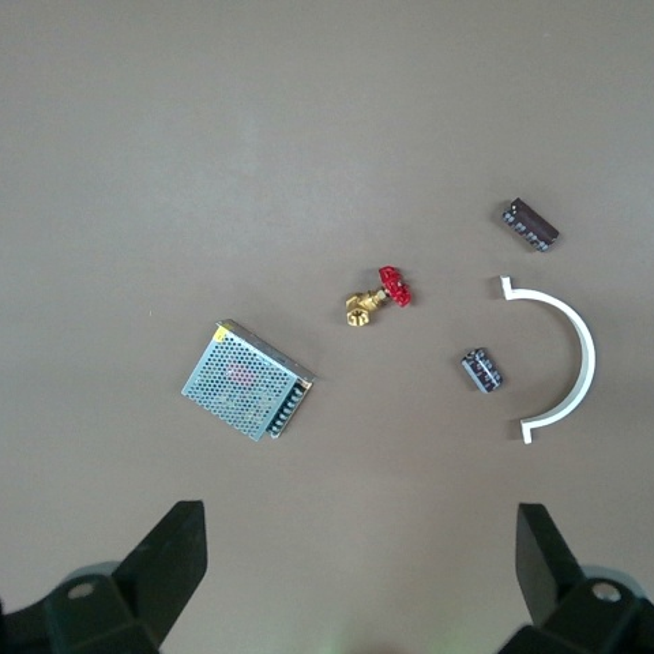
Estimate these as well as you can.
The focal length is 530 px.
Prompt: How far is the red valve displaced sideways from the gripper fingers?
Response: right 0.013 m

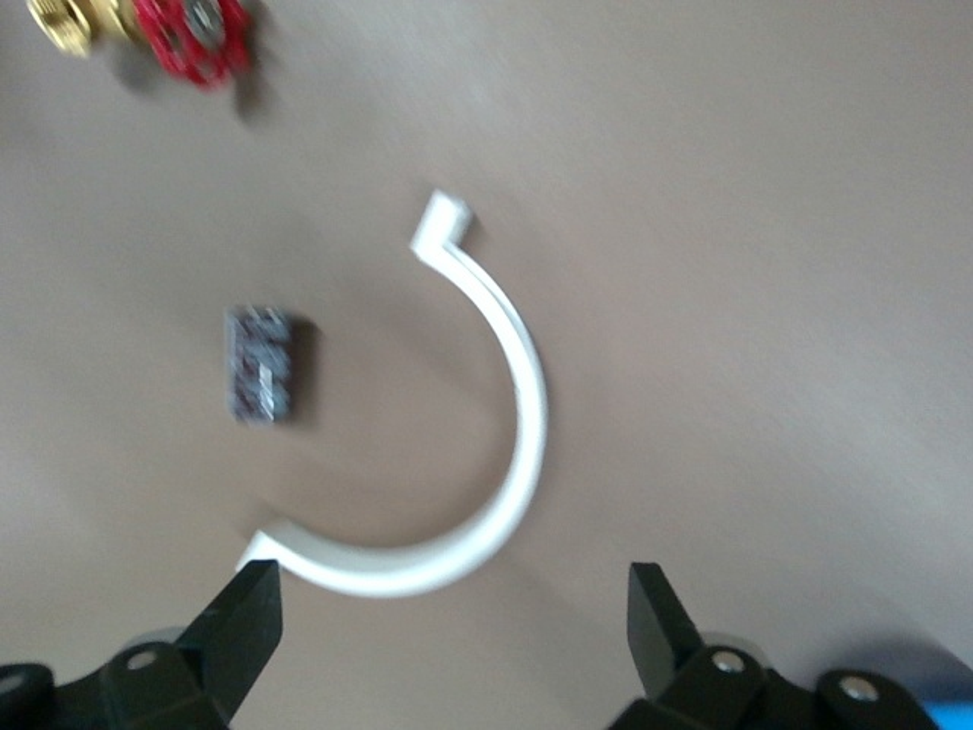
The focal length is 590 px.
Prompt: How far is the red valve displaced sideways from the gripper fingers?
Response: left 0.101 m

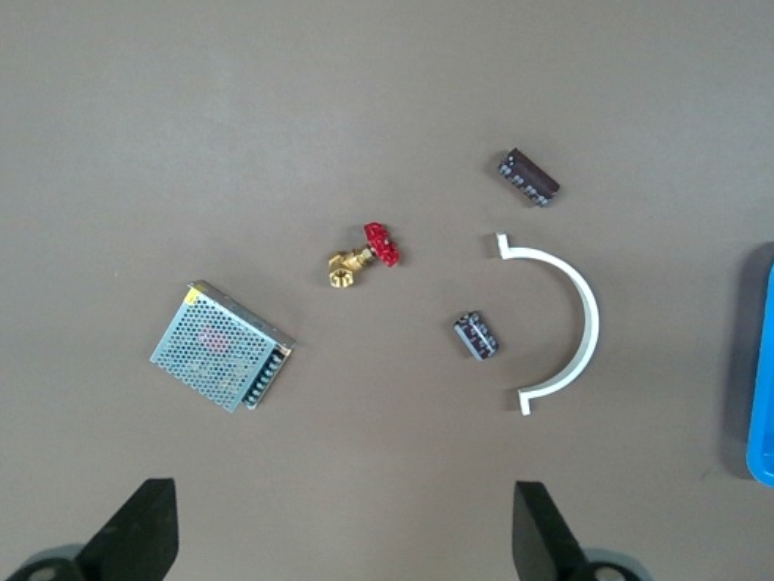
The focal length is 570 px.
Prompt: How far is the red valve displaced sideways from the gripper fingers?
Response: right 0.007 m

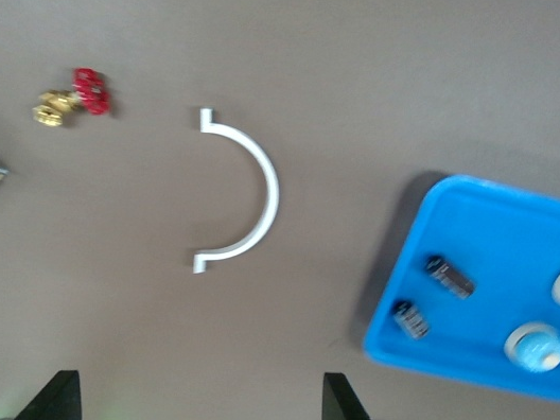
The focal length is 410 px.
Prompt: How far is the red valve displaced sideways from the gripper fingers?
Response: left 0.133 m

